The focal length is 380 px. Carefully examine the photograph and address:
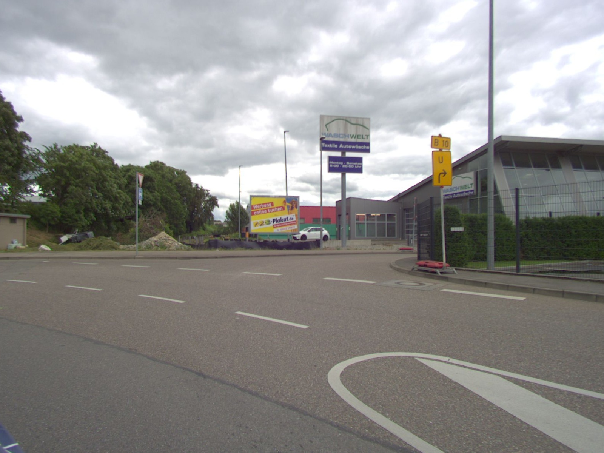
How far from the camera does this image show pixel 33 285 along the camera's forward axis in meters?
9.57

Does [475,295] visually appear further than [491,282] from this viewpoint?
No

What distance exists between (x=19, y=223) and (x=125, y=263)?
970 inches

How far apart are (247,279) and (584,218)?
49.4ft

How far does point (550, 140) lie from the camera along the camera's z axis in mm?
34562

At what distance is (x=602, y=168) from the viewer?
124ft

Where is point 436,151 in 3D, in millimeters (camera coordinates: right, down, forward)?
(3452, -1878, 9933)

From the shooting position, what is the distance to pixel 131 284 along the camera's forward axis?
9.80 metres

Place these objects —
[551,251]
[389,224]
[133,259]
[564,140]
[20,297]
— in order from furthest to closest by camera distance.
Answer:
[389,224]
[564,140]
[133,259]
[551,251]
[20,297]

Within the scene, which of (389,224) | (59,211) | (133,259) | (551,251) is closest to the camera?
(551,251)

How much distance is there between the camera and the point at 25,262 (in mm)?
16425

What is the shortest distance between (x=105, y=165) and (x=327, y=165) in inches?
1722

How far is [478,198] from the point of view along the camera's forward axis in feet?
121

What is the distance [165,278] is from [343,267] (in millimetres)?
5715

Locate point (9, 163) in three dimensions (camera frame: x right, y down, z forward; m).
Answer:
(-33.16, -6.98, 40.75)

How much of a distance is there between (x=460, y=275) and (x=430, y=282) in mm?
759

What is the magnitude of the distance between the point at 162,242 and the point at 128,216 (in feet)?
139

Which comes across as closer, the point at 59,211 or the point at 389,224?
the point at 59,211

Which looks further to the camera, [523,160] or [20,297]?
[523,160]

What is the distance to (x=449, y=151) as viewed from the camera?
1002 cm

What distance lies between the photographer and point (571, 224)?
16416 millimetres

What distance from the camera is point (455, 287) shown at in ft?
28.0

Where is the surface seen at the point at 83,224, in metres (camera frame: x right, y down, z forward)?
(-31.40, -0.26, 52.42)
